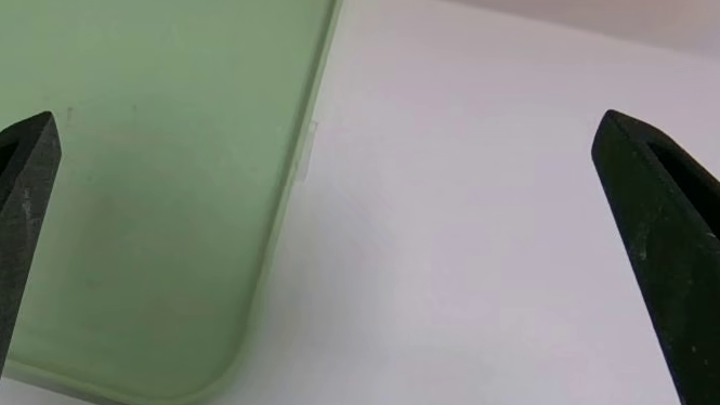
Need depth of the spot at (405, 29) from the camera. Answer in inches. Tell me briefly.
About 13.8 in.
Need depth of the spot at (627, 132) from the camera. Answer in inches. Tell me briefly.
About 4.5 in.
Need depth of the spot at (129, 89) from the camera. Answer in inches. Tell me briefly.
About 12.5 in.
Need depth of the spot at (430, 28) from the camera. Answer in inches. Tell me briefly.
About 13.9 in.
